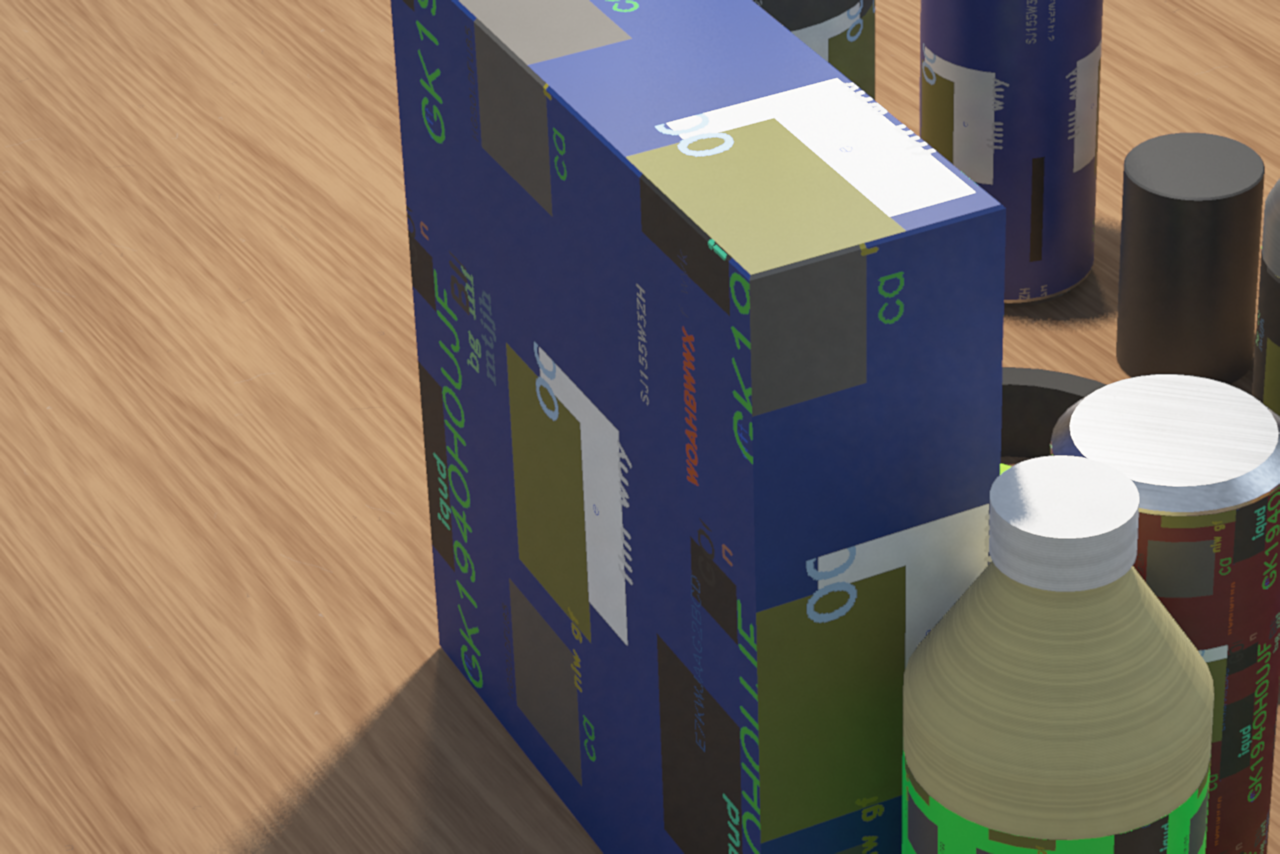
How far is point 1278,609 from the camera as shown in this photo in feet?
2.719

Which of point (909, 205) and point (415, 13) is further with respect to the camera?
point (415, 13)

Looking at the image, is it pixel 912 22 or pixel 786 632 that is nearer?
pixel 786 632

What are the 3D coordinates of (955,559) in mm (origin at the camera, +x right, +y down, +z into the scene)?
(67, 28, 801)

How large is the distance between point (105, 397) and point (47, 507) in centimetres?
5.8

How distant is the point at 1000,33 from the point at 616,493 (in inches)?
11.33

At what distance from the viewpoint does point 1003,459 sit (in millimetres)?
1056

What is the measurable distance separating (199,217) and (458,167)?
1.077 feet

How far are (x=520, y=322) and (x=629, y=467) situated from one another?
0.057m

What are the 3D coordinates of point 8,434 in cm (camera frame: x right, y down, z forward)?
(-18.2, 0.2, 108.4)

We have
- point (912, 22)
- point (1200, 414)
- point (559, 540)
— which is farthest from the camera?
point (912, 22)

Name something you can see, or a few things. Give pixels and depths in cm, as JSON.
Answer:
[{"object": "cylinder", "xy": [1189, 257], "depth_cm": 105.8}]

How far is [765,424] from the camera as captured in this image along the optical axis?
2.490ft

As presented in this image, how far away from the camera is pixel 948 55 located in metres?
1.085

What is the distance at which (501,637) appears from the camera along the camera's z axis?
0.939 m

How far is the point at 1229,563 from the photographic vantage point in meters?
0.808

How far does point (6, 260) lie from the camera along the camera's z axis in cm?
117.0

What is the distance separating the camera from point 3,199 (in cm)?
120.3
